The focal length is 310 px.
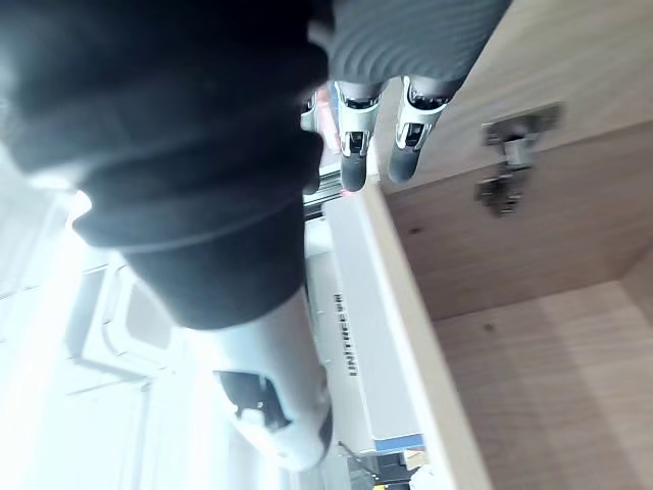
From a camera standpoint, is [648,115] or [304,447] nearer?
[304,447]

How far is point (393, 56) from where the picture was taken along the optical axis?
0.263 feet

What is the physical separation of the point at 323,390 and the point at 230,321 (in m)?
0.05

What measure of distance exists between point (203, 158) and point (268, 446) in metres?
0.10

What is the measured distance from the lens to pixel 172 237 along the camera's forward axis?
0.06 meters

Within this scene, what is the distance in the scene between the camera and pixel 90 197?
5.7cm

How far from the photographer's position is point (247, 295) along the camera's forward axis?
69mm

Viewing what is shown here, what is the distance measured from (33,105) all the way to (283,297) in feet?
0.18

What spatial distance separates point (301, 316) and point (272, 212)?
0.03 metres

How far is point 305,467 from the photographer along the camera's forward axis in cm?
12.2

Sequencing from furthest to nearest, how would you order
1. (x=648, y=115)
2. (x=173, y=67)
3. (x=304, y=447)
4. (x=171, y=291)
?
(x=648, y=115), (x=304, y=447), (x=171, y=291), (x=173, y=67)

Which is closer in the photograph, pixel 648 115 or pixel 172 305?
pixel 172 305

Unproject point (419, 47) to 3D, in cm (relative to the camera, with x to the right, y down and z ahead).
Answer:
(2.6, -5.3, 7.9)

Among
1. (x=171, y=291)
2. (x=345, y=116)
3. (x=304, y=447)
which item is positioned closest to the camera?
(x=171, y=291)

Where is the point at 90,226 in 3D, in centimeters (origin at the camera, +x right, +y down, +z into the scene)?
(-4.5, -0.6, 6.1)

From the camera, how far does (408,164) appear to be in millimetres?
165

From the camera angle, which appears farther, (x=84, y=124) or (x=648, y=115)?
(x=648, y=115)

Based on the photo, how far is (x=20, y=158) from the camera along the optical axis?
5.4 centimetres

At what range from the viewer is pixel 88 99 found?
47mm

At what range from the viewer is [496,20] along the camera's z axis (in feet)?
0.26

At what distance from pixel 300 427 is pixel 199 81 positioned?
0.10 metres

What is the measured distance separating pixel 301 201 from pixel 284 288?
2.1cm

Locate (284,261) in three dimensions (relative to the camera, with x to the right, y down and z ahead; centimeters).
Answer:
(-0.8, 0.1, 7.0)
